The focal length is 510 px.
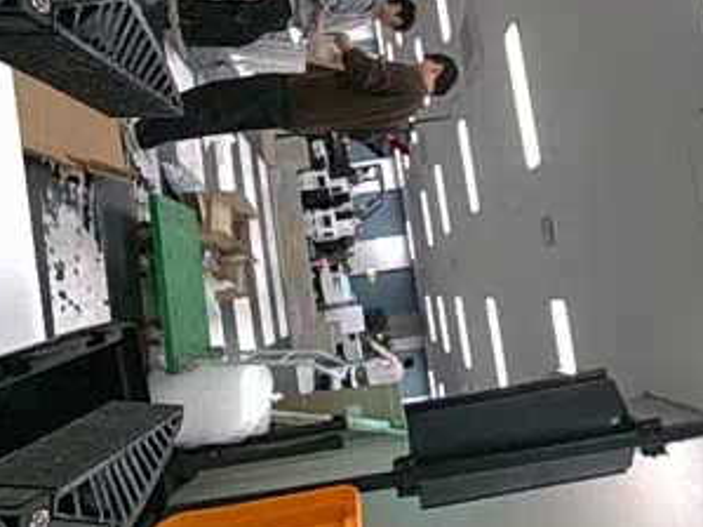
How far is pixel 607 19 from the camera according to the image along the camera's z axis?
114.97 inches

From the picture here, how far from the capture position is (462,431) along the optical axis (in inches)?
65.71

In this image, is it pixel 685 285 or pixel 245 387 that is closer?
pixel 245 387

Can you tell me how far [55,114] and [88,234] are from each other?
484 millimetres

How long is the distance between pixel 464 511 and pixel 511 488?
2.372 feet

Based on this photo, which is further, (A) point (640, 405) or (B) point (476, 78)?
(B) point (476, 78)

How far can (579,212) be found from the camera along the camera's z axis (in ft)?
12.01

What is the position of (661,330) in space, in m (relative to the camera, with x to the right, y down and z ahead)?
(1.753, 0.379, 2.810)

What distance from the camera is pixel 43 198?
1865 millimetres

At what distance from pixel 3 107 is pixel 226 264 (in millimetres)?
3314

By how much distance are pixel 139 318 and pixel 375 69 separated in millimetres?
1660

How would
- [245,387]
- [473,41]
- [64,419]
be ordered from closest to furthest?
1. [64,419]
2. [245,387]
3. [473,41]

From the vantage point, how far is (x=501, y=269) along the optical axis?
5.89 metres

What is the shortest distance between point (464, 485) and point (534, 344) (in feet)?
12.39

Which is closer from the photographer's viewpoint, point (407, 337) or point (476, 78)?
point (476, 78)

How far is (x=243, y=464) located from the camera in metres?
2.49

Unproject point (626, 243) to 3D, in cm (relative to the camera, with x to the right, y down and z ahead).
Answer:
(169.1, -12.3, 306.4)

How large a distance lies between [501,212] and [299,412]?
11.836 ft

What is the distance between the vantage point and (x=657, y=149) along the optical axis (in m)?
2.60

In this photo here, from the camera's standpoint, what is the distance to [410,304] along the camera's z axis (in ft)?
35.82

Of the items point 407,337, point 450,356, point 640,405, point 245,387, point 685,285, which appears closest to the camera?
point 245,387

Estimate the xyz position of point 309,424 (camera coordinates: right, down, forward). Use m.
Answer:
(-0.226, 0.872, 2.784)

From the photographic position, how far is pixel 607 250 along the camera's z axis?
3306mm
